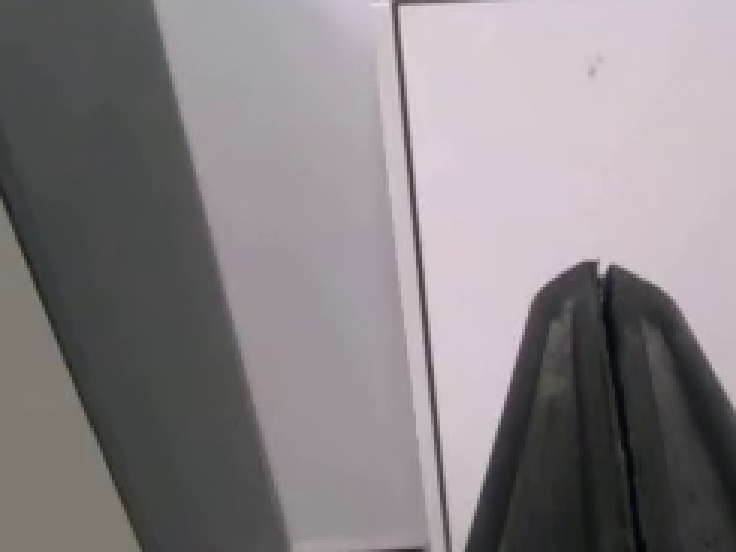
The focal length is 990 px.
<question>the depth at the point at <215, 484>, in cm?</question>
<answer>75 cm.</answer>
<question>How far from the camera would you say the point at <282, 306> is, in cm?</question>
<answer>84 cm.</answer>
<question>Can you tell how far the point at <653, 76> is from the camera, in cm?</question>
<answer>42 cm.</answer>
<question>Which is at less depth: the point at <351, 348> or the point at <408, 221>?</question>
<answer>The point at <408, 221>.</answer>
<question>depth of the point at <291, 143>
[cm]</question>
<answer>75 cm.</answer>
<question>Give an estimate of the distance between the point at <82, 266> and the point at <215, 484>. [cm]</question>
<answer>27 cm.</answer>
